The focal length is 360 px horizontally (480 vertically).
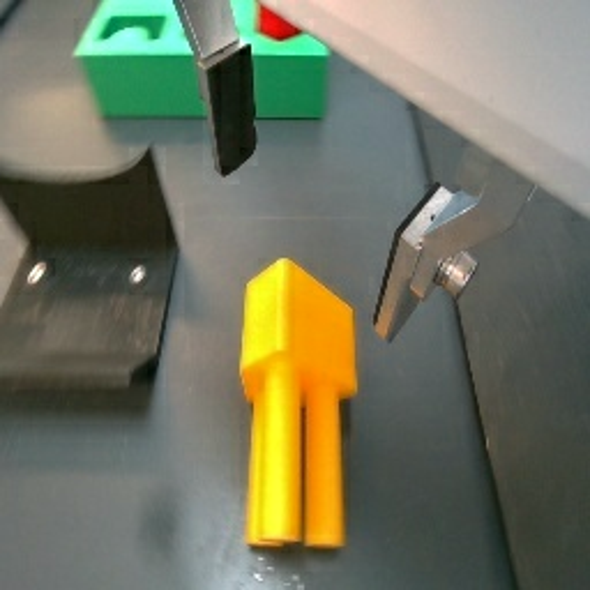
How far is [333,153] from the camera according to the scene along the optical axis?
33.4cm

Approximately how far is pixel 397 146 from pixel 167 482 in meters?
0.286

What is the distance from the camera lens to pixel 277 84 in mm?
335

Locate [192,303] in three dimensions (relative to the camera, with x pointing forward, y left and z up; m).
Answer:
(0.263, 0.070, -0.004)

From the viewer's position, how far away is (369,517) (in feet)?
0.650

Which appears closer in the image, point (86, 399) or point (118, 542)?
point (118, 542)

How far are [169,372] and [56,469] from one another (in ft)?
0.248

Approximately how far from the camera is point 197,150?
33.9 centimetres

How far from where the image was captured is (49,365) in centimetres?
20.8

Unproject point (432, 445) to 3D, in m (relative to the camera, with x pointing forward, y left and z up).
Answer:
(0.215, -0.086, -0.068)

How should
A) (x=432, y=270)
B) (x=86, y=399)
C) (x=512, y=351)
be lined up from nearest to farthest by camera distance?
(x=432, y=270)
(x=512, y=351)
(x=86, y=399)

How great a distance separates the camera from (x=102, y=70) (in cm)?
33.3

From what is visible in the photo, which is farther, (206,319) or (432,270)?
(206,319)

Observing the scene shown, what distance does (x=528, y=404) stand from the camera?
19.5cm

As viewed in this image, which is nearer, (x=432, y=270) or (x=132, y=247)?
(x=432, y=270)

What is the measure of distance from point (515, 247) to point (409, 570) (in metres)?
0.160

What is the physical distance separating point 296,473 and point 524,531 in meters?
0.120

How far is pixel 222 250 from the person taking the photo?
11.21 inches

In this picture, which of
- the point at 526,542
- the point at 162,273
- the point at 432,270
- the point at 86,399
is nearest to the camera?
the point at 432,270

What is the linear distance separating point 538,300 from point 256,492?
17.8 centimetres

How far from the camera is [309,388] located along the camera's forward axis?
19.4 centimetres

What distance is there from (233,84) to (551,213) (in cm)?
19.7

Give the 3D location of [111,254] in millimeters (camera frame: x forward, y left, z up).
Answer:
(274, 135, 23)
